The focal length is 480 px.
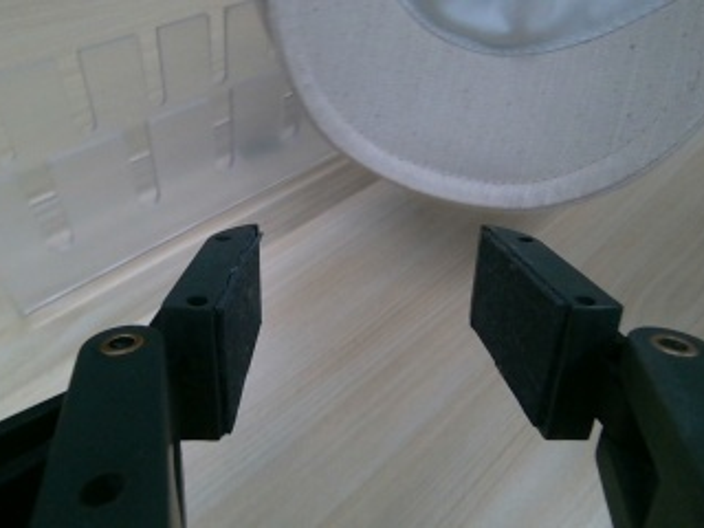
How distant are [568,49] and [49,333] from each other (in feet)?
0.80

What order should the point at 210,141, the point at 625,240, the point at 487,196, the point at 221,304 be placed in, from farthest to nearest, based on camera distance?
the point at 625,240 → the point at 210,141 → the point at 487,196 → the point at 221,304

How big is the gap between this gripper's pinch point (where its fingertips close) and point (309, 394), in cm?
9.8

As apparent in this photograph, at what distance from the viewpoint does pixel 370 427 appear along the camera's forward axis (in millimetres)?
187

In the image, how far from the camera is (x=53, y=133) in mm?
220

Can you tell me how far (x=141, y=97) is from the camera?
240mm

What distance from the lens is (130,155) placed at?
0.18m

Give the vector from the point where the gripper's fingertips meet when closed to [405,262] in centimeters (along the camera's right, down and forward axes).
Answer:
(2.0, -0.3, 12.7)

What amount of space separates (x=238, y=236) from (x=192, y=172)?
12.2 cm

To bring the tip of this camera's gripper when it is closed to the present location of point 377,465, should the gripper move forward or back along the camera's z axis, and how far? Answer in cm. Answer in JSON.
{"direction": "forward", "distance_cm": 6.6}

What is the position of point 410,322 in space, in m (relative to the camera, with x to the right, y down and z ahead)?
(0.026, 0.026, 0.218)

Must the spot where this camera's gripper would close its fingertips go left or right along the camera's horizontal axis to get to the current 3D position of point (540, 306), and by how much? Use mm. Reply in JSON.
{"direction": "right", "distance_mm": 27}

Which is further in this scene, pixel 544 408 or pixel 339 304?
pixel 339 304

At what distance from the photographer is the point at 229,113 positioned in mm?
205

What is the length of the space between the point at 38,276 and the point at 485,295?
0.582 ft

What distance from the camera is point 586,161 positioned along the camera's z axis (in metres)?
0.18

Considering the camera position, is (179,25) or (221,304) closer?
(221,304)

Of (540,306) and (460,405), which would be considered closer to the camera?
(540,306)

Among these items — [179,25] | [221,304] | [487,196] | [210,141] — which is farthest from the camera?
[179,25]

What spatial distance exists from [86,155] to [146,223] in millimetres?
47

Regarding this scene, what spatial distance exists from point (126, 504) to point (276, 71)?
0.643ft

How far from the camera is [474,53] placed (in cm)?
19.8

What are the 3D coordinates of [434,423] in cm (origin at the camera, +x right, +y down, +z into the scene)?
(3.3, 6.3, 19.0)

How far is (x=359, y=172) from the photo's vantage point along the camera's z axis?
10.89 inches

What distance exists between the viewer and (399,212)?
0.26 metres

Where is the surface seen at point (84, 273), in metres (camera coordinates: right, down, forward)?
(-0.118, 0.004, 0.207)

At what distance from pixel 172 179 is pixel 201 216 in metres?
0.03
